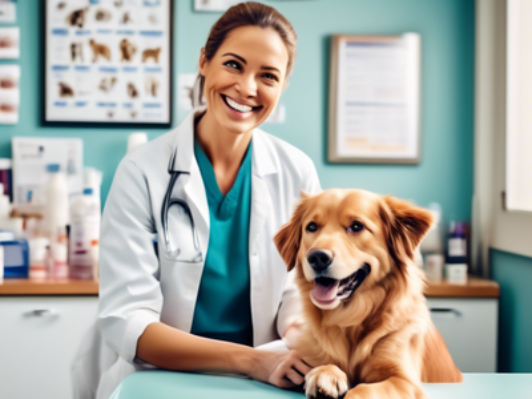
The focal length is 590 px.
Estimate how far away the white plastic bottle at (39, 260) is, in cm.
217.2
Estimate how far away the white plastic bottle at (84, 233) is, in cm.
219.3
